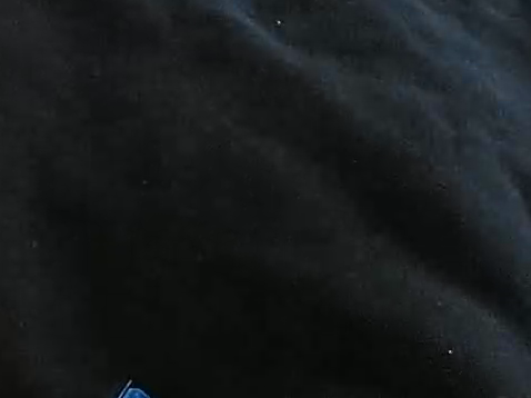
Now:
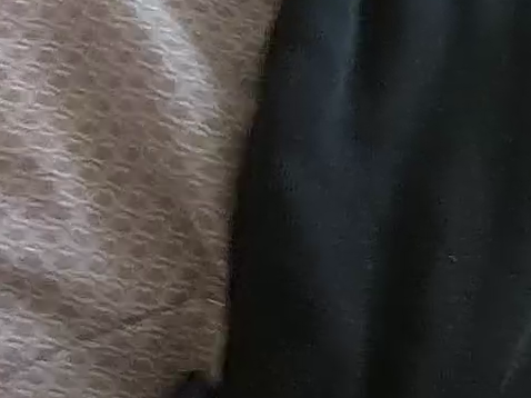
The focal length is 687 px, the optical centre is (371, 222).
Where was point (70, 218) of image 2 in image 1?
out of view
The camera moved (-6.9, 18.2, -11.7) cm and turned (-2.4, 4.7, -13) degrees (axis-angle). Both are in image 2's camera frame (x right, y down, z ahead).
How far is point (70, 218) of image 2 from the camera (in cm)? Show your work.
In image 1: out of view, so can't triangulate
Depth by eye ≈ 10.5 cm
